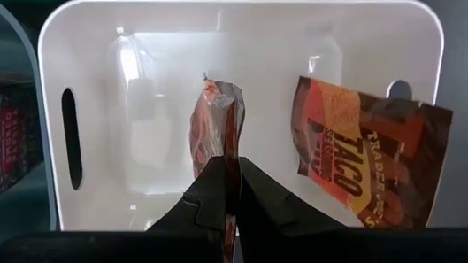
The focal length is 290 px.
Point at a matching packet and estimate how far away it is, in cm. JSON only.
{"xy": [372, 157], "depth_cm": 13.6}
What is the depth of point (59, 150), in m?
0.142
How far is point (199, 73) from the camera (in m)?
0.215
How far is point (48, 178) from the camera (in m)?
0.141
